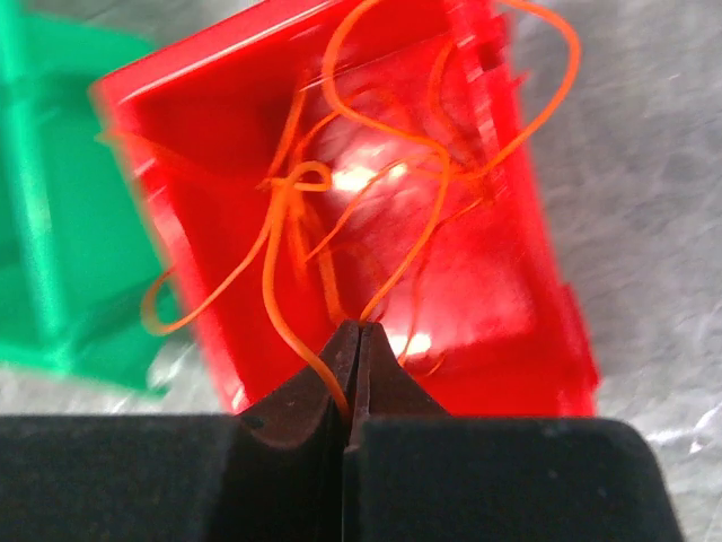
Operator: Give me the depth of the spot at pixel (563,124).
Robot: 18.9 centimeters
Operator: Give the depth of the spot at pixel (644,212) relative to the camera.
Robot: 19.0 centimeters
Operator: Of the two, the spot at pixel (139,201) and the spot at pixel (60,77), which is closest to the camera?
Robot: The spot at pixel (60,77)
Operator: What's the z-distance of the spot at pixel (648,334) from the camera?
Robot: 20.2 centimeters
Operator: Which lies at the greater depth: the spot at pixel (246,341) or the spot at pixel (582,391)?
Robot: The spot at pixel (246,341)
